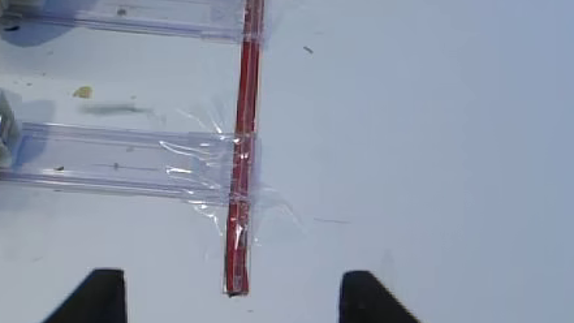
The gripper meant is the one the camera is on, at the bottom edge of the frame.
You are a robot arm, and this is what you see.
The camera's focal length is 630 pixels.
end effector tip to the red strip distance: 297 millimetres
